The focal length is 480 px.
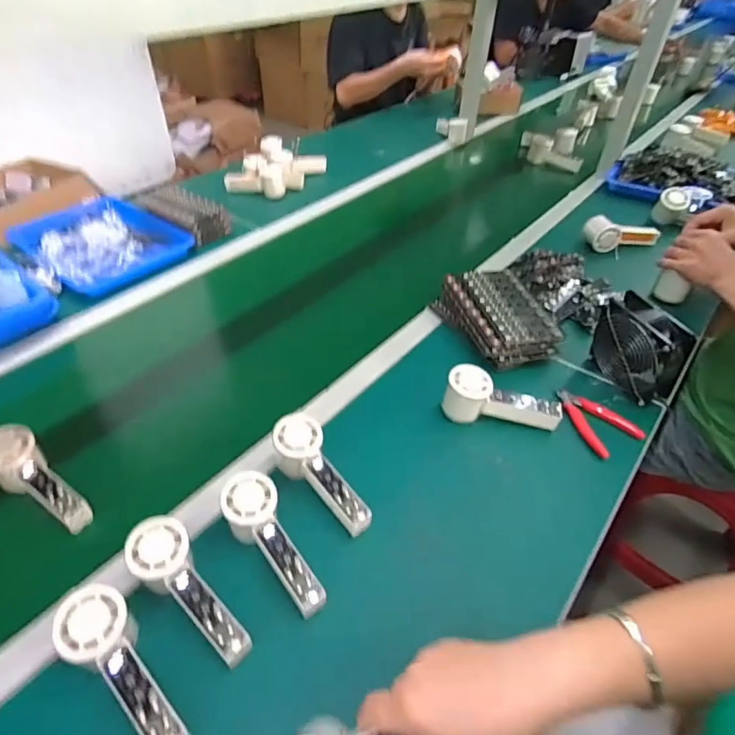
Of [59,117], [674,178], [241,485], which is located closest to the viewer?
[241,485]

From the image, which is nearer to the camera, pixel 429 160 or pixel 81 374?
pixel 81 374

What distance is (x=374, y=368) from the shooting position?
70.5 cm

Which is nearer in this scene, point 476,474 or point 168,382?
point 476,474

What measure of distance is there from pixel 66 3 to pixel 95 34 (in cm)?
14.3

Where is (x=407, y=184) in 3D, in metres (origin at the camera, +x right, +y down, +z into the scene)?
(0.112, -0.515, 1.361)

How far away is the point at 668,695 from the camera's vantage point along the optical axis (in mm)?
357

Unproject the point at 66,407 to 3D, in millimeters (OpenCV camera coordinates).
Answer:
(-461, 62, 710)

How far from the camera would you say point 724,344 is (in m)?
0.919

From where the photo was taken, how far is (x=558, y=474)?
62.1 cm

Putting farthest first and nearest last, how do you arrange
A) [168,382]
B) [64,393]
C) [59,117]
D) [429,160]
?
[59,117], [429,160], [168,382], [64,393]

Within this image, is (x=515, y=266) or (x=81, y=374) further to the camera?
(x=515, y=266)

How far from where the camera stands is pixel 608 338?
68.7 cm

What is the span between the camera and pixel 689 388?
91.4 cm

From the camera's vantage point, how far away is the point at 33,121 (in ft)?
7.002

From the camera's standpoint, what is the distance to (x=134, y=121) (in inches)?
95.65

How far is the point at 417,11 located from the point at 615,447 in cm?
181.4

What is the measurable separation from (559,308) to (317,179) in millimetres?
723

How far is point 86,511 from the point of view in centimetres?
51.4

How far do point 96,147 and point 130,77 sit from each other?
0.379 m

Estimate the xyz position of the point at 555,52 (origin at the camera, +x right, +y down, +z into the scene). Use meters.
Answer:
(0.790, -1.324, 2.062)

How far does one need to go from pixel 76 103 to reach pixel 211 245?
1.915 meters

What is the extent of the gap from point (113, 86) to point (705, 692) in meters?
2.925
